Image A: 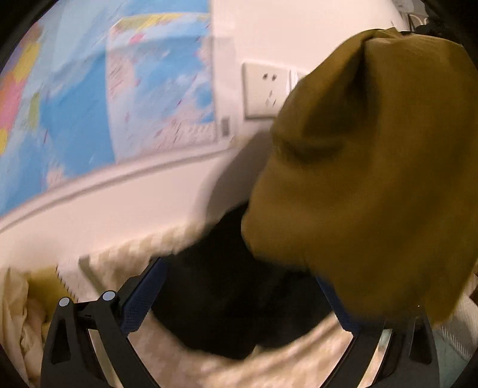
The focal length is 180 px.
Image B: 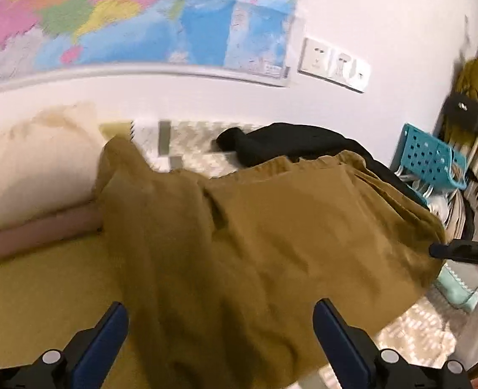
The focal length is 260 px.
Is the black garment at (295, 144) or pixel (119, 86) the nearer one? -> Pixel (119, 86).
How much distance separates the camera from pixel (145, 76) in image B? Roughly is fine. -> 398 millimetres.
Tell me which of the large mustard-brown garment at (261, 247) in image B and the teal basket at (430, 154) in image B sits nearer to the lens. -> The large mustard-brown garment.
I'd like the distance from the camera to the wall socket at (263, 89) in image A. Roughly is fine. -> 232 millimetres.
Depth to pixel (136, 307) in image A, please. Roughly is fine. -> 67 millimetres.
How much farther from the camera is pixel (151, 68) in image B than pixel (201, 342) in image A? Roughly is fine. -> 253 millimetres.
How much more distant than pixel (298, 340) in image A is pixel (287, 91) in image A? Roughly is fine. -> 98 millimetres.
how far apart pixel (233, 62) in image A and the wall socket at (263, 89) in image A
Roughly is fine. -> 63 millimetres.
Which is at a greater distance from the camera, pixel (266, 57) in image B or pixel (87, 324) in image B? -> Pixel (266, 57) in image B.
